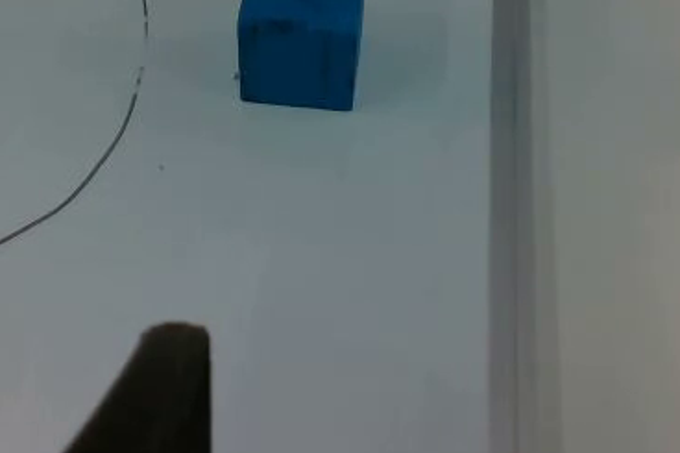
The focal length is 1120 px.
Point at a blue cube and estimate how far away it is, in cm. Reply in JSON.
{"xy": [302, 23], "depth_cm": 44.2}
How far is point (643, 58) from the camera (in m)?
0.497
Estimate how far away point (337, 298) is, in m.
0.418
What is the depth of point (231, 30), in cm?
51.2
